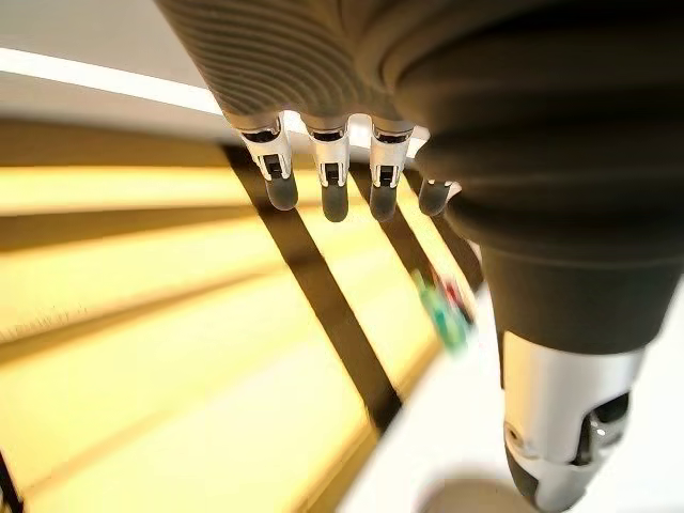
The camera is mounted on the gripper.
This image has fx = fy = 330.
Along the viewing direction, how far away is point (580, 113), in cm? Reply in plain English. The camera sees point (580, 113) at a depth of 4.6 centimetres.
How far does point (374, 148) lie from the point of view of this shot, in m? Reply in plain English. Point (374, 148) appears at a camera distance of 0.157 metres.
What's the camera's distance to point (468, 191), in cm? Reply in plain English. Seen from the camera, point (468, 191) lies at a depth of 6.2 centimetres.
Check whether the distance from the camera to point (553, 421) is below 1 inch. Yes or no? No.
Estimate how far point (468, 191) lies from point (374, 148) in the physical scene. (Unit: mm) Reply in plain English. Between point (374, 148) and point (468, 191), the distance is 105 millimetres.
